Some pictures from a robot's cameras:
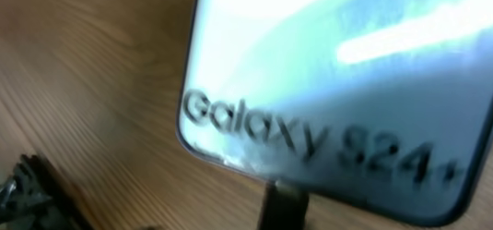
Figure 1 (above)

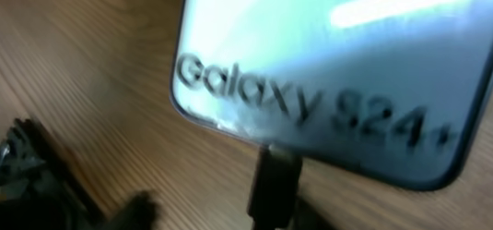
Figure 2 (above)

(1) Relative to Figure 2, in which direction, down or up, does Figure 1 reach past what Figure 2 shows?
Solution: Up.
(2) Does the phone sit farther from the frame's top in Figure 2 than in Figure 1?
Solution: No.
